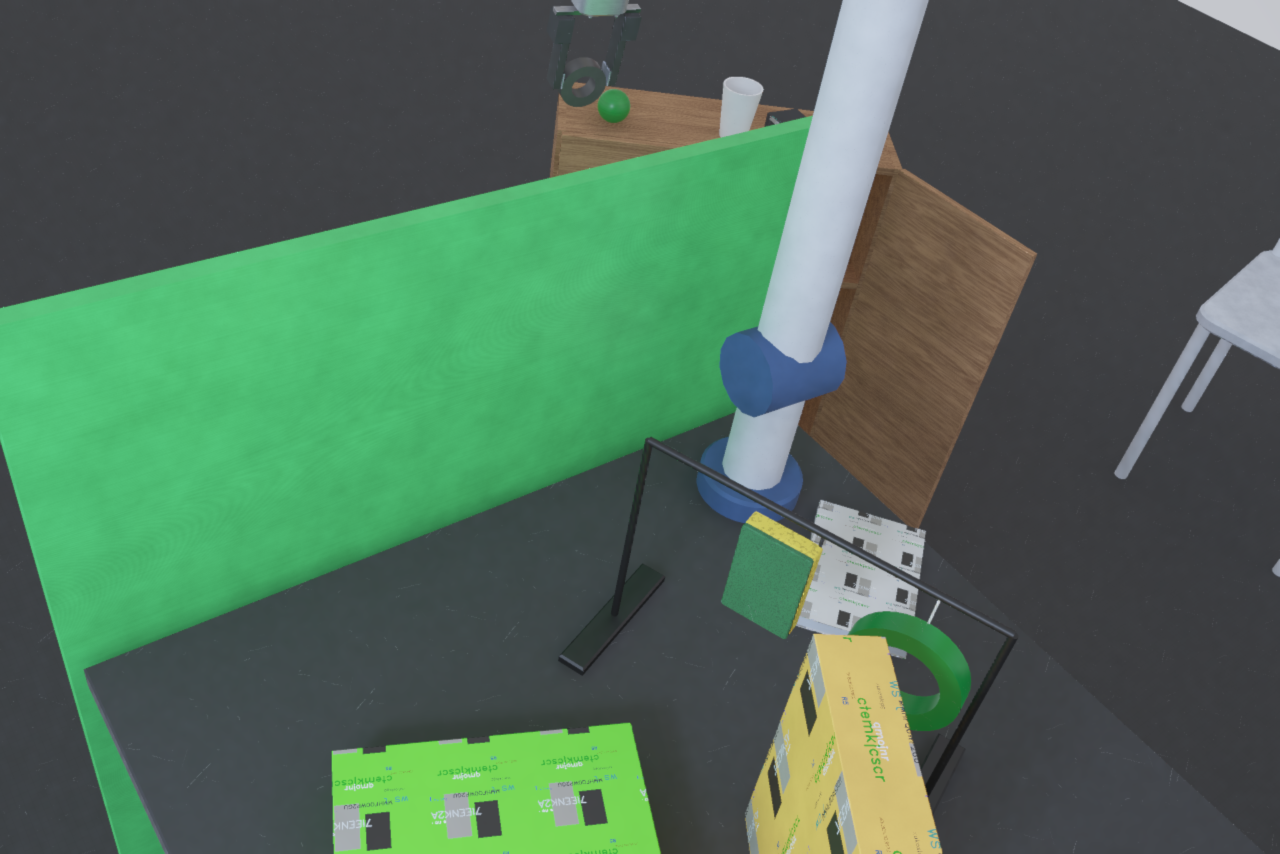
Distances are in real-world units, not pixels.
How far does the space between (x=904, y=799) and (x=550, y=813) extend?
0.33 metres

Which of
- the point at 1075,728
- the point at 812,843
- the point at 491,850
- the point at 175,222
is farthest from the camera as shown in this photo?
the point at 175,222

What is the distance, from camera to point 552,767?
3.469 ft

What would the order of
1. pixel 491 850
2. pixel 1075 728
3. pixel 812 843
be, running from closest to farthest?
pixel 812 843, pixel 491 850, pixel 1075 728

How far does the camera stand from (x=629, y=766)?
1069 mm

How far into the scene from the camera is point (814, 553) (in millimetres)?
1037

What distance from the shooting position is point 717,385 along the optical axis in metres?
1.52

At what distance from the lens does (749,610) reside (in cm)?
110.4

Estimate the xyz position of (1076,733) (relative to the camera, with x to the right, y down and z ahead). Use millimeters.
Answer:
(452, 317, 1241)

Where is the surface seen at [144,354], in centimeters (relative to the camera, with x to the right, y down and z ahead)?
(-40.5, -5.9, 98.0)

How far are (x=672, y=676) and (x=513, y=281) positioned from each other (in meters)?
0.43

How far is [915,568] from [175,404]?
80.5cm

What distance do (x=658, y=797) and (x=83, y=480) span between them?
0.58m

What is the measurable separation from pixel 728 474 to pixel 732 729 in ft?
1.07

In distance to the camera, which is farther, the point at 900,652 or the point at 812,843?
the point at 900,652

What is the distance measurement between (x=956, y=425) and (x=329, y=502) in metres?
1.33

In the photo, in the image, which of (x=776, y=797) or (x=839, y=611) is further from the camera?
(x=839, y=611)

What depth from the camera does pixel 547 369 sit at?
1.30 metres

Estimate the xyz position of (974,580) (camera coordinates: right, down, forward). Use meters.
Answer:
(0.679, 0.312, 2.434)

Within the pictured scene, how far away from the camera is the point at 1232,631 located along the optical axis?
2431 mm

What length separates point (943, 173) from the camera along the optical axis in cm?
372.0

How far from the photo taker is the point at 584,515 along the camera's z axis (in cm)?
137.1
